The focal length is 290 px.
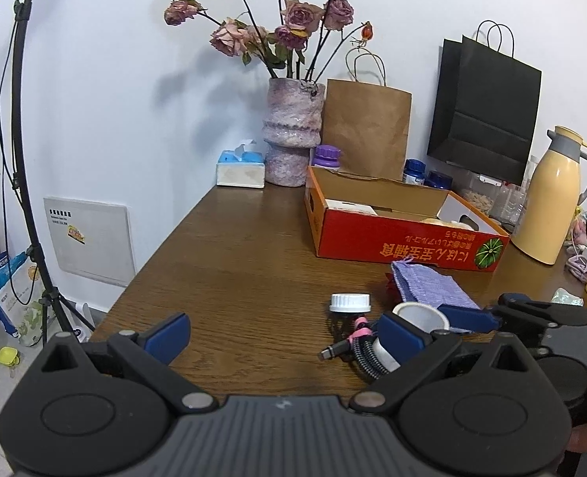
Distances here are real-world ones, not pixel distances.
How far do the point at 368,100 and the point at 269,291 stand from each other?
502mm

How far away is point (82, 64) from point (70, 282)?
0.875 m

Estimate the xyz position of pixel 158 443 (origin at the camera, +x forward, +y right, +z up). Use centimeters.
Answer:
(4.1, -2.5, -3.8)

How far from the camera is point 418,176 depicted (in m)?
0.672

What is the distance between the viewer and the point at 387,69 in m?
0.617

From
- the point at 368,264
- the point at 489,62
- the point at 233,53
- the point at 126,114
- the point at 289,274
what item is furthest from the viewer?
the point at 126,114

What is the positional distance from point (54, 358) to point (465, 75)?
30.35 inches

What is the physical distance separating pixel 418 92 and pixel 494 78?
0.211 meters

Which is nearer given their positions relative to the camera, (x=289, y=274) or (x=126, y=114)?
(x=289, y=274)

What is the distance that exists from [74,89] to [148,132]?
0.337 meters

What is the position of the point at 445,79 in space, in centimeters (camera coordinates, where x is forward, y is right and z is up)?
(57.7, 37.5, 38.9)

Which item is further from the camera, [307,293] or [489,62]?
[489,62]

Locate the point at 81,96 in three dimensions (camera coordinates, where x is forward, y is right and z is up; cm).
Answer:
(65.5, -64.8, 44.3)

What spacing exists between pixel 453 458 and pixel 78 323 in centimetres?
130.5

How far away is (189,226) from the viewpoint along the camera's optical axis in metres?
0.427

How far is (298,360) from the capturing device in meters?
0.237

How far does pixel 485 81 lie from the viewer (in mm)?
512

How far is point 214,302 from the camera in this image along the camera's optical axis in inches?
11.37

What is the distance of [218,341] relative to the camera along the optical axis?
9.54 inches

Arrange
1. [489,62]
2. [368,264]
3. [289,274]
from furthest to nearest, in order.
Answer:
[489,62] > [368,264] > [289,274]

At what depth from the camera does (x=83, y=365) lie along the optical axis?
6.2cm

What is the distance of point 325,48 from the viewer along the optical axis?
1.979 feet

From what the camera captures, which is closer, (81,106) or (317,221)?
(317,221)
